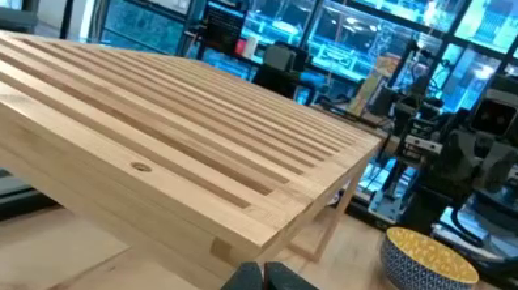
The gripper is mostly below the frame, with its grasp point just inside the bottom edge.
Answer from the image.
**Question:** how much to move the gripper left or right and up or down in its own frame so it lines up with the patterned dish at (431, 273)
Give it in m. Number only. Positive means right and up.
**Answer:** (0.229, -0.183)

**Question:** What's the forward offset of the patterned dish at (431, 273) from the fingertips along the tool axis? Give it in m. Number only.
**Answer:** 0.339

